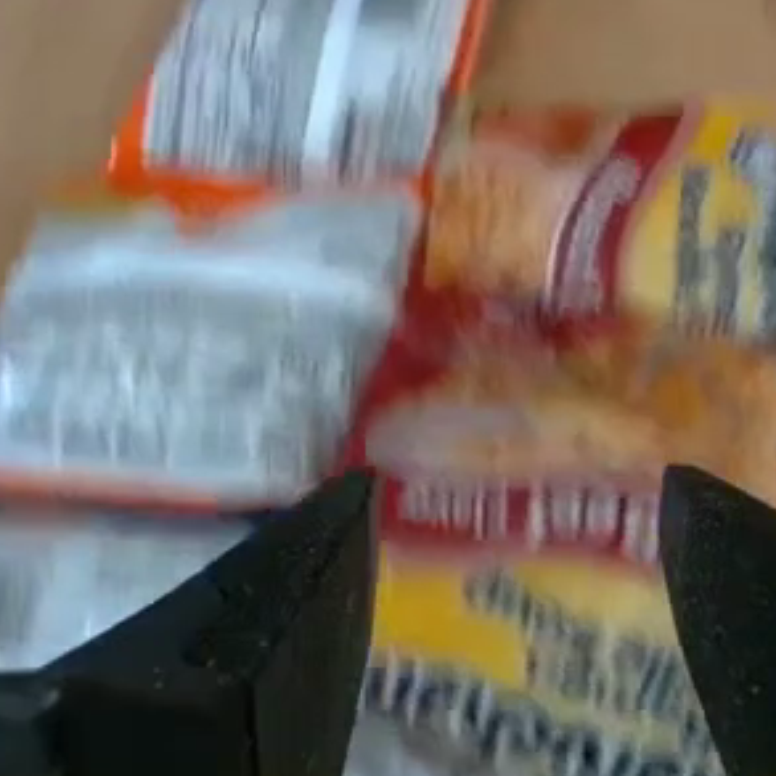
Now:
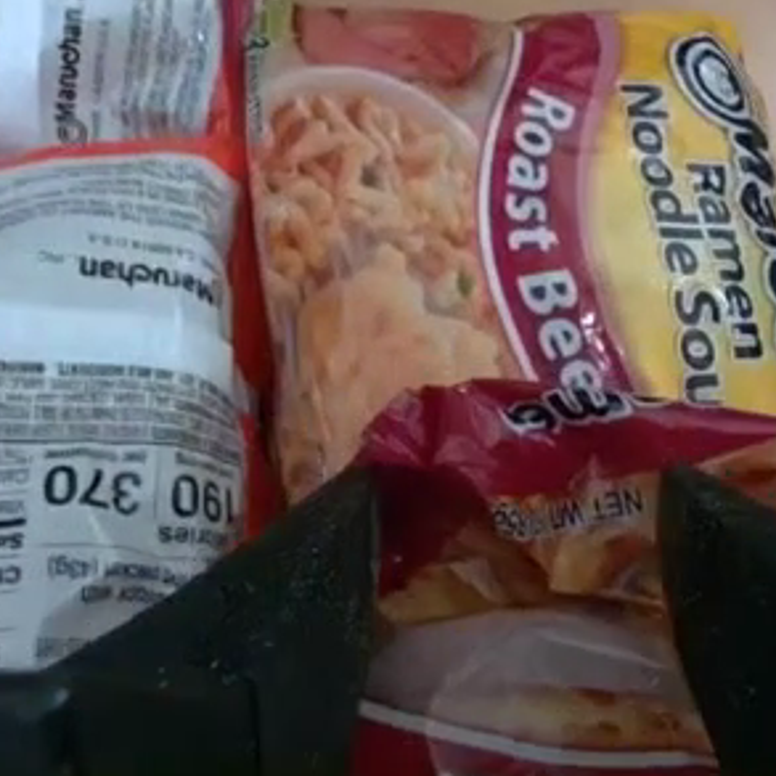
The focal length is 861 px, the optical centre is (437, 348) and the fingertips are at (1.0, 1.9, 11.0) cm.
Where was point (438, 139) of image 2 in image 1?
[538, 197]
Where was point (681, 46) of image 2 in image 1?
[740, 139]
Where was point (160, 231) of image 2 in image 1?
[374, 237]
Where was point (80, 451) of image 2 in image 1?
[299, 345]
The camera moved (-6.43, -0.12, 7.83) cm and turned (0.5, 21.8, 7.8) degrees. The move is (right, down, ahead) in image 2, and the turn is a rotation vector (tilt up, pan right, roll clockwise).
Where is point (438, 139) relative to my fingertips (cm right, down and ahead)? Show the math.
Match in image 1: (538, 197)
Lens distortion: small
Corrected for the turn = (538, 197) rotated by (-0.5, -21.8, -7.8) degrees = (184, 210)
Shift in x = 184 - 438 = -254 px
Pixels from centre = 184 - 437 = -253 px
Depth = (focal length * move right - pixels from centre * move ahead) / shift = (861 * (-6.43) - (-253) * 7.83) / (-254) = (-5536.23 - (-1980.99)) / (-254) = -3555.24 / (-254) = 14.0 cm
Right of the camera = (x - centre x) * depth / focal length = (438 - 437) * 14.0 / 861 = 0.0 cm
Down from the camera = (y - centre y) * depth / focal length = (139 - 348) * 14.0 / 861 = -3.4 cm
Offset = (right, down, depth) - fingertips = (0.0, -3.4, 14.0) - (1.0, 1.9, 11.0) = (-1.0, -5.3, 3.0) cm
Between the fingers? no
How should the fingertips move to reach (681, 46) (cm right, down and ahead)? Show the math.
Match in image 1: (740, 139)
Lens distortion: small
Corrected for the turn = (740, 139) rotated by (-0.5, -21.8, -7.8) degrees = (373, 142)
Shift in x = 373 - 681 = -308 px
Pixels from centre = 373 - 437 = -64 px
Depth = (focal length * move right - pixels from centre * move ahead) / shift = (861 * (-6.43) - (-64) * 7.83) / (-308) = (-5536.23 - (-501.12)) / (-308) = -5035.11 / (-308) = 16.3 cm
Right of the camera = (x - centre x) * depth / focal length = (681 - 437) * 16.3 / 861 = 4.6 cm
Down from the camera = (y - centre y) * depth / focal length = (46 - 348) * 16.3 / 861 = -5.7 cm
Offset = (right, down, depth) - fingertips = (4.6, -5.7, 16.3) - (1.0, 1.9, 11.0) = (3.6, -7.6, 5.3) cm
Between the fingers? no
